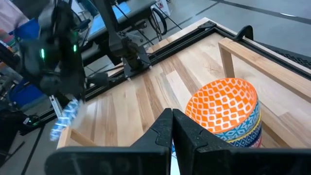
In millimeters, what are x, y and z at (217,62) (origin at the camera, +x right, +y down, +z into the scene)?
(204, -89, 533)

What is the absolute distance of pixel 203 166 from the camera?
0.168 ft

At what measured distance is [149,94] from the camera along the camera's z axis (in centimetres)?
56.9

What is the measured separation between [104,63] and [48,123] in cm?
46.9

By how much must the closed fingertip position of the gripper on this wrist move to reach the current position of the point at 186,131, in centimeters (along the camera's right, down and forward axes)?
(0.3, 0.1, -3.8)

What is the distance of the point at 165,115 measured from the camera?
91 mm

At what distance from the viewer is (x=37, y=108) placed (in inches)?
91.76

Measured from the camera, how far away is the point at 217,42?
60.9 centimetres

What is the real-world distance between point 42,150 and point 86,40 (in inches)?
67.99

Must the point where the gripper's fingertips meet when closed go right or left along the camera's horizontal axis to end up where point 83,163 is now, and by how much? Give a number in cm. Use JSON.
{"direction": "left", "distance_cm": 2.7}

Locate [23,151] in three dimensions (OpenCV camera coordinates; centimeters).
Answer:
(-182.4, 86.0, 211.9)

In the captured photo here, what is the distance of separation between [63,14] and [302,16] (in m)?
2.443

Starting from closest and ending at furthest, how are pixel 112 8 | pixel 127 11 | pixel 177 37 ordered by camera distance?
pixel 112 8 → pixel 177 37 → pixel 127 11

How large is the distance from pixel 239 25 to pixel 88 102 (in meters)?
2.291

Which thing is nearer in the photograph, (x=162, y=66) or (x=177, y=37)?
(x=162, y=66)

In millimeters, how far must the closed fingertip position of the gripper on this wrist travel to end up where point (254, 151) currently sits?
75

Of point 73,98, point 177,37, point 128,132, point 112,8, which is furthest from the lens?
point 177,37

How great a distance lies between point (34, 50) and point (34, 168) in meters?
2.102

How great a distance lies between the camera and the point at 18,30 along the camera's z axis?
6.787 ft

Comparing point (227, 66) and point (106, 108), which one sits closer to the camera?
point (227, 66)

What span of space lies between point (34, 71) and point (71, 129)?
15.7cm

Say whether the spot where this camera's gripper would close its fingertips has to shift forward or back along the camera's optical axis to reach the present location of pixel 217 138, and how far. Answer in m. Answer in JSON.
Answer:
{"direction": "back", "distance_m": 0.044}

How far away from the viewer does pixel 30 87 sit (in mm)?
2159

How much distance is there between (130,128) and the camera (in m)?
0.492

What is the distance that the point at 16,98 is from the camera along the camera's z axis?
7.221ft

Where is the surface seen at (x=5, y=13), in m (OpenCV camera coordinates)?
(-2.808, -1.389, 2.898)

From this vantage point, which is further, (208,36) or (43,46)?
(208,36)
